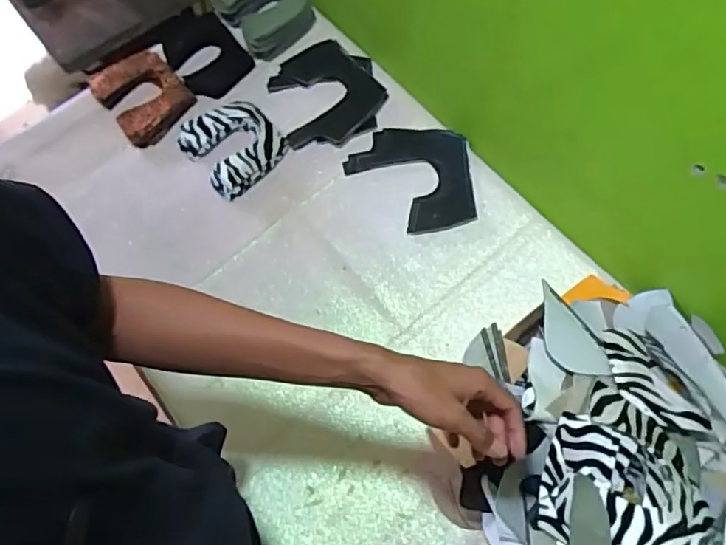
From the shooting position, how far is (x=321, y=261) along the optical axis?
86.1 centimetres

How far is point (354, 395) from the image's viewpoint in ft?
2.58

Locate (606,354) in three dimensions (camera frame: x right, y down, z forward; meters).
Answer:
(0.285, 0.096, 0.682)

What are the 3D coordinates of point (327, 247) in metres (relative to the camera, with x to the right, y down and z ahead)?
(-0.054, -0.037, 0.871)

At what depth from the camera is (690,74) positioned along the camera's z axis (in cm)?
55.9

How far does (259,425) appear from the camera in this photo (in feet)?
2.54

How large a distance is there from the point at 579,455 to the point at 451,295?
296 mm

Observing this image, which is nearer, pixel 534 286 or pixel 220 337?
pixel 220 337

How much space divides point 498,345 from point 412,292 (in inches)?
7.46

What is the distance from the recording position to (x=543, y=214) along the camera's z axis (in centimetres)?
88.6

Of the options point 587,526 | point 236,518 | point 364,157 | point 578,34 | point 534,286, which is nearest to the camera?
point 236,518

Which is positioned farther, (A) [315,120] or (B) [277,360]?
(A) [315,120]

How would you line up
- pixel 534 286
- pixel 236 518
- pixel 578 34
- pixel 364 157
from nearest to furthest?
pixel 236 518, pixel 578 34, pixel 534 286, pixel 364 157

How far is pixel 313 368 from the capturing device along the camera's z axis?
1.606 ft

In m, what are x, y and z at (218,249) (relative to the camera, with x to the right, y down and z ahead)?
(-0.219, -0.035, 0.878)

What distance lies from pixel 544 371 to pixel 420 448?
191mm

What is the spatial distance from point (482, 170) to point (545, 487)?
495mm

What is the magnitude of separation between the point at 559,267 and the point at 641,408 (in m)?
0.27

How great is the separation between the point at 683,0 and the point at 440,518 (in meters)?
0.62

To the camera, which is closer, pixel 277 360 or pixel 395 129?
pixel 277 360

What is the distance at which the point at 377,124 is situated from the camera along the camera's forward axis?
3.103 ft

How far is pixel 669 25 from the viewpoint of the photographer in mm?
554

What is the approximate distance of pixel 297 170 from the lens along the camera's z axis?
36.31 inches
